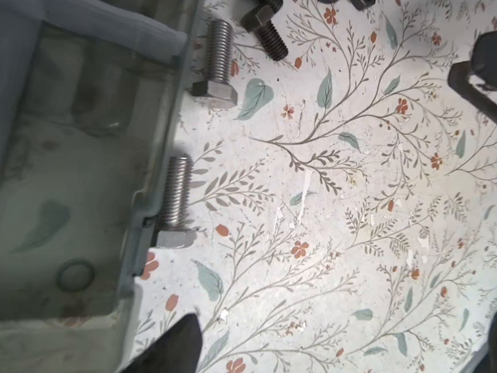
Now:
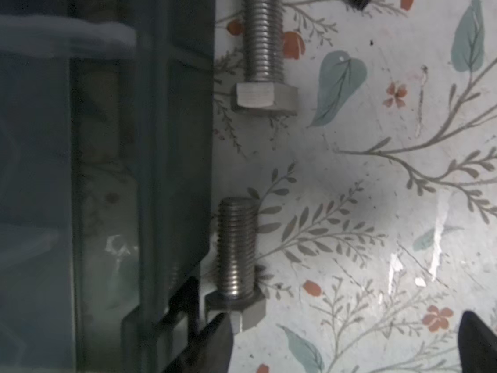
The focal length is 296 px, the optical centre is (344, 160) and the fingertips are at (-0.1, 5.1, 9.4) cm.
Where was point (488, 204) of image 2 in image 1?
[329, 180]
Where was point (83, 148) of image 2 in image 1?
[28, 97]
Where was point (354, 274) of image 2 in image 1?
[252, 220]
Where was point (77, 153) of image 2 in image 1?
[22, 101]
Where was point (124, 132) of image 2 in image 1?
[82, 92]
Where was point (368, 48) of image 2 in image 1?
[276, 82]
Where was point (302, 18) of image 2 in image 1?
[239, 53]
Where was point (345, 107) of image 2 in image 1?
[258, 112]
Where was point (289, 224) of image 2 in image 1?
[212, 182]
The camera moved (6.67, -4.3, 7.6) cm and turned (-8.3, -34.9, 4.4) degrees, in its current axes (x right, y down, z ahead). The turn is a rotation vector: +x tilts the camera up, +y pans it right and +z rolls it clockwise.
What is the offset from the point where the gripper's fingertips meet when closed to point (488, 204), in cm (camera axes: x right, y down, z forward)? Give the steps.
Same point in image 1: (329, 180)
Lens distortion: small
Corrected for the turn = (329, 180) rotated by (8.3, 34.9, -4.4) degrees = (529, 129)
Shift in y = 129 − 204 = -75 px
Pixels from centre = 129 − 160 = -31 px
Depth = (focal length × move down − pixels from centre × move ahead) ÷ shift = (296 × (-4.3) − (-31) × 7.6) ÷ (-75) = (-1272.8 − (-235.6)) ÷ (-75) = -1037.2 ÷ (-75) = 13.8 cm
Right of the camera ≈ 6.6 cm
Down from the camera ≈ 1.9 cm
From the fingertips = (right, down, depth) − fingertips = (6.6, 1.9, 13.8) − (-0.1, 5.1, 9.4) = (6.7, -3.2, 4.4) cm
Would closing now pinch that exact spot? no
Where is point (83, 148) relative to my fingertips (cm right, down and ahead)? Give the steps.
Same point in image 1: (28, 97)
Lens distortion: small
Corrected for the turn = (28, 97) rotated by (8.3, 34.9, -4.4) degrees = (274, 89)
Shift in x = 274 − 83 = 191 px
Pixels from centre = 274 − 344 = -70 px
Depth = (focal length × move right − pixels from centre × move ahead) ÷ shift = (296 × 6.67 − (-70) × 7.6) ÷ 191 = (1974.32 − (-532)) ÷ 191 = 2506.32 ÷ 191 = 13.1 cm
Right of the camera = (x − centre x) × depth ÷ focal length = (83 − 344) × 13.1 ÷ 296 = -11.6 cm
Down from the camera = (y − centre y) × depth ÷ focal length = (148 − 160) × 13.1 ÷ 296 = -0.5 cm
From the fingertips = (right, down, depth) − fingertips = (-11.6, -0.5, 13.1) − (-0.1, 5.1, 9.4) = (-11.5, -5.6, 3.7) cm
Would closing now pinch that exact spot? no
